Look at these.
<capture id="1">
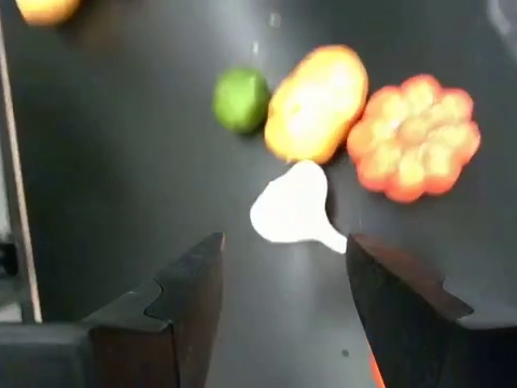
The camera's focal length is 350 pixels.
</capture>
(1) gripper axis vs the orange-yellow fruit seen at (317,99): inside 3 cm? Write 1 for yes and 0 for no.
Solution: 0
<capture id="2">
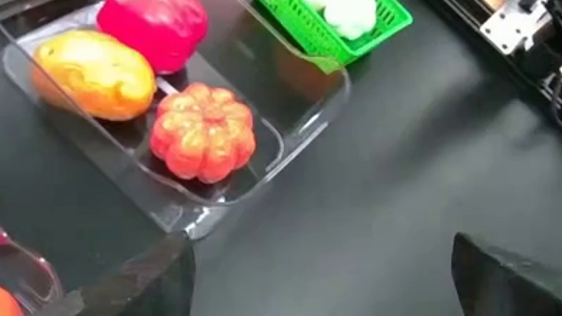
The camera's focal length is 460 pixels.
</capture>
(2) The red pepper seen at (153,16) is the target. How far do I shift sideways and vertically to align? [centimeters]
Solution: 11.6 cm left, 4.6 cm up
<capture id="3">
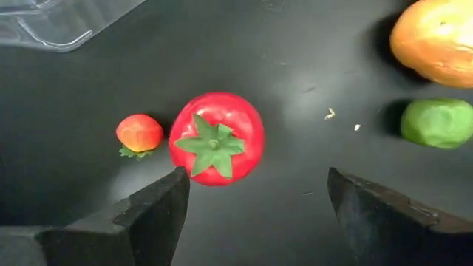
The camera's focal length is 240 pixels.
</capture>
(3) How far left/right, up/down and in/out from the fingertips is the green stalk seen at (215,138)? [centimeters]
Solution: 2.5 cm left, 0.1 cm up, 4.6 cm forward
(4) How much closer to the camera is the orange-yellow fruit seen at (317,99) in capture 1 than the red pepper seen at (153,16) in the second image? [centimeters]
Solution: 12.9 cm
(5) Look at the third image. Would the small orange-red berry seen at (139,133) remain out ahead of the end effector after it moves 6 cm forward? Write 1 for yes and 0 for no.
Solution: 1
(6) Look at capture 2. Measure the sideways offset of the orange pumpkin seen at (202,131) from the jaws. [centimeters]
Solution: 7.3 cm left
